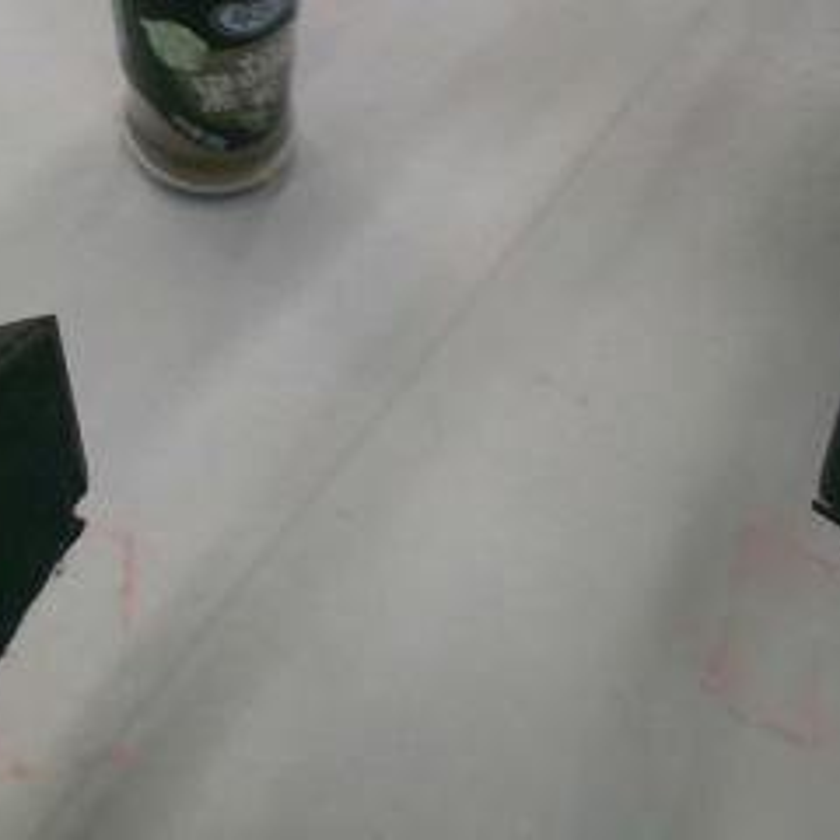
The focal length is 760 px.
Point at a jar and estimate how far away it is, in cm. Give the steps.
Pixel: (204, 89)
Endpoints: (127, 98), (288, 98)
Size in pixels = 288 - 127 = 161 px
Real size ~ 3.5 cm
Depth = focal length * real size / size in pixels = 760 * 3.5 / 161 = 16.5 cm
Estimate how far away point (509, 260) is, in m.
0.20
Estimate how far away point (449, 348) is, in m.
0.18
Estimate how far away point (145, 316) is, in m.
0.17
